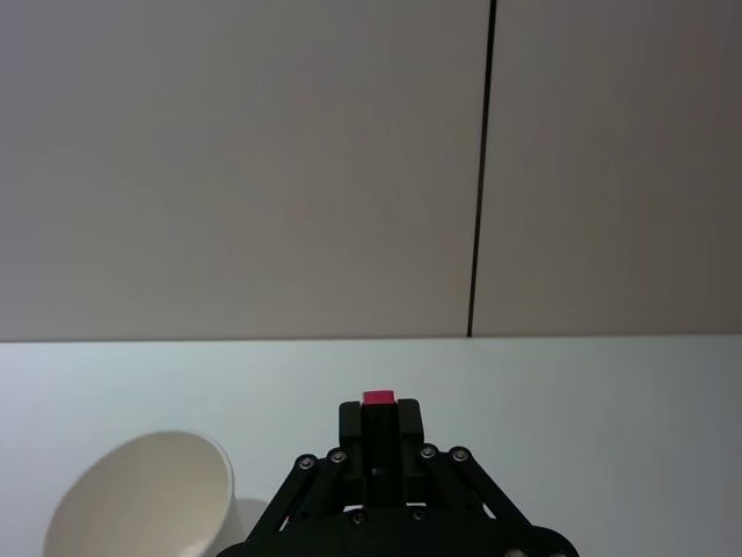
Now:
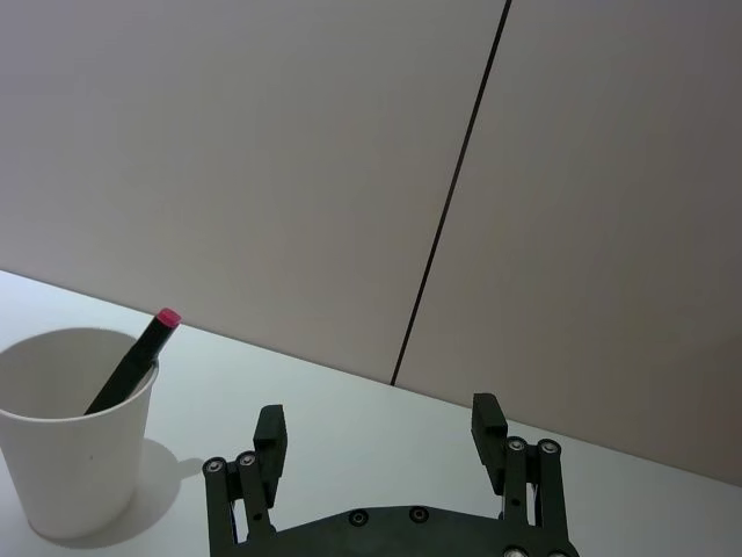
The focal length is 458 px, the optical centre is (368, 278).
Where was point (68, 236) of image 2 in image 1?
[53, 273]
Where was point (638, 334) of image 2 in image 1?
out of view
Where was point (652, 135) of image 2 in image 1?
out of view
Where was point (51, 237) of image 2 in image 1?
[37, 280]
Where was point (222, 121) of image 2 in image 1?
[153, 86]
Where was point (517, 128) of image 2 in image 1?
out of view
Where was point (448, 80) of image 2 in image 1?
out of view
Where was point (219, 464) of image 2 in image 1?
on the gripper
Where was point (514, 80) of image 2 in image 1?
out of view
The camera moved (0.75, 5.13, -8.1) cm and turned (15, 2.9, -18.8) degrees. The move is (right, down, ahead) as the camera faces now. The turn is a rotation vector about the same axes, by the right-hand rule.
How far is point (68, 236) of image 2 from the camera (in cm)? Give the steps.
In image 1: (53, 273)
Lens distortion: small
Without the rotation = (53, 273) rotated by (-15, -2.9, 18.8) degrees = (17, 284)
Shift in x = 17 − 68 = -51 px
Pixels from centre = 17 − 368 = -351 px
Depth = (focal length × move right − pixels from centre × move ahead) ÷ shift = (458 × 0.75 − (-351) × (-8.1)) ÷ (-51) = (343.5 − 2843.1) ÷ (-51) = -2499.6 ÷ (-51) = 49.0 cm
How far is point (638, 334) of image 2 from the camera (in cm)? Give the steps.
In image 1: out of view, so can't triangulate
Estimated depth ≈ 40.1 cm
